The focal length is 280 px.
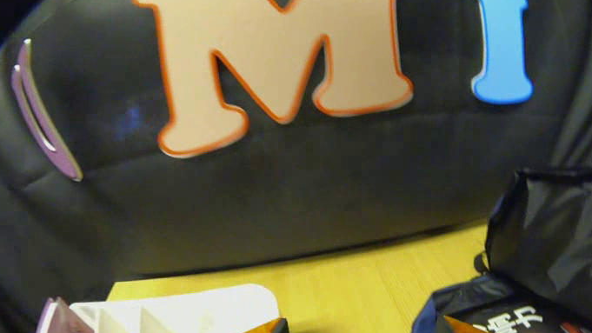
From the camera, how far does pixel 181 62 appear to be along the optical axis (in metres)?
0.286

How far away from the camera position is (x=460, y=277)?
1.311 ft

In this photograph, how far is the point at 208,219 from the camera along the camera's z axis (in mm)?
417

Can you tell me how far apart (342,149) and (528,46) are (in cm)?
38.5

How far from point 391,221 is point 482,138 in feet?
0.760

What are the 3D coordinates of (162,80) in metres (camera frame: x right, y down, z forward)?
(-0.166, -0.122, 0.296)

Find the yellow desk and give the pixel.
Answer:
[362,300]

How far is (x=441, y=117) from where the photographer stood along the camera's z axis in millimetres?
366

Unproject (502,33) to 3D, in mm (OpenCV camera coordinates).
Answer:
(291, -259, 300)

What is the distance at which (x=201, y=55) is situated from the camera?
286 millimetres

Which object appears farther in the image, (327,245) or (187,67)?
(327,245)

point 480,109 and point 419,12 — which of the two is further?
point 480,109

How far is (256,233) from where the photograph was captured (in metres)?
0.441

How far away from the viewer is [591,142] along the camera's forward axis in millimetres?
337

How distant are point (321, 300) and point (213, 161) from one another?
31.1 cm

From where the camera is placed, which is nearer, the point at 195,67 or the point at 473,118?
the point at 195,67

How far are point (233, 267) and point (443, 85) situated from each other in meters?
0.515

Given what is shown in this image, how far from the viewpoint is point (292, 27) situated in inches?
11.22
